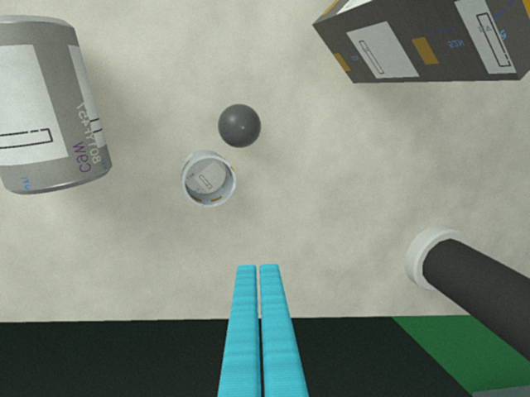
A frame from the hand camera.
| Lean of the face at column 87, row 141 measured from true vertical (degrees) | 38 |
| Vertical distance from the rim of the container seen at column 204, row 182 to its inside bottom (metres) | 0.033 |
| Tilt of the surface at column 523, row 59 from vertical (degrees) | 90 |
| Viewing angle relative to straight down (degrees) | 25 |
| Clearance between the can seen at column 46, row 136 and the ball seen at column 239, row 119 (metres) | 0.093 |
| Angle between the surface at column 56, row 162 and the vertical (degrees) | 74 |
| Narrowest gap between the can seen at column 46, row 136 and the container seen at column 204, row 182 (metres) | 0.056 |
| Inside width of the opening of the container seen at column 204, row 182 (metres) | 0.043 |
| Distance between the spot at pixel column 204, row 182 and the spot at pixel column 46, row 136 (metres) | 0.143 |
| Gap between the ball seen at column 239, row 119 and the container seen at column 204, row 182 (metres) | 0.013 |
